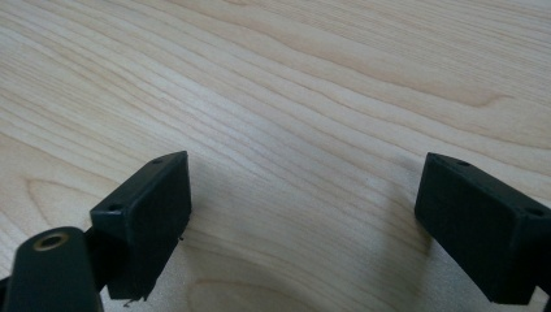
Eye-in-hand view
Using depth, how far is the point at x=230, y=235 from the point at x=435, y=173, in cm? Roughly 6.8 cm.
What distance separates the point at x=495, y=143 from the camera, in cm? The point at x=495, y=143 sits about 11.4 cm away.
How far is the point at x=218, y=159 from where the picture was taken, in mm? Estimated at 113 mm.
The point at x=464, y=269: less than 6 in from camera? Yes.
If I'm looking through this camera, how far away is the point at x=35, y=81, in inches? The depth is 5.2 in.
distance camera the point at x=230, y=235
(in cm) 9.9 cm.
